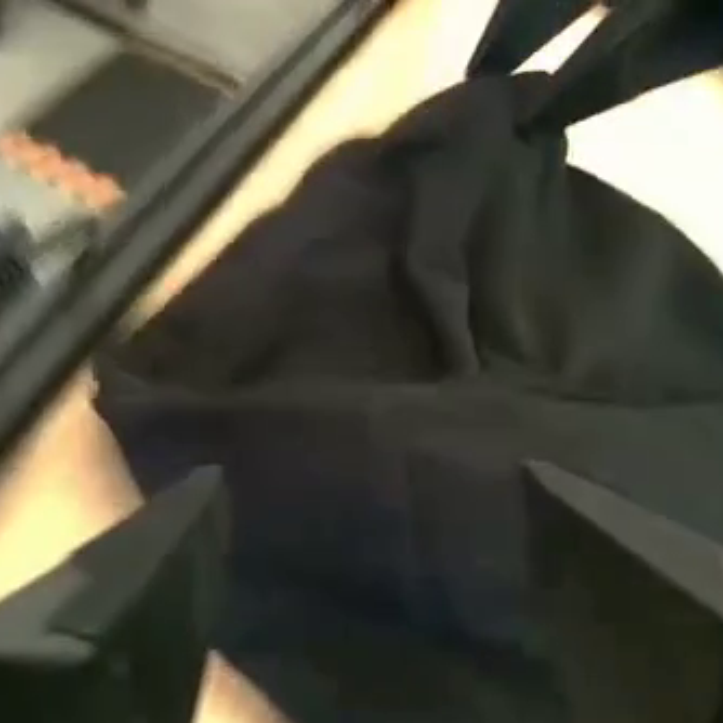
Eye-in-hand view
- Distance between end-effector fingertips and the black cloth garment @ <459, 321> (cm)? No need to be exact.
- 11 cm
